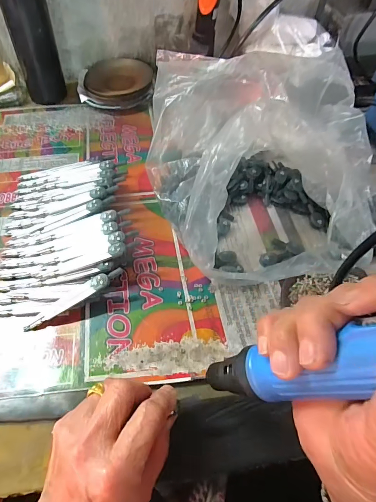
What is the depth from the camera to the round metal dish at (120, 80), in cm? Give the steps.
Opposite edges: (78, 82), (153, 82)
Actual size across the line of sight: about 13.1 cm
Apparent size = 153 - 78 = 75 px
Focal length: about 310 px
Distance from the camera = focal length * actual size / apparent size = 310 * 13.1 / 75 = 54.1 cm
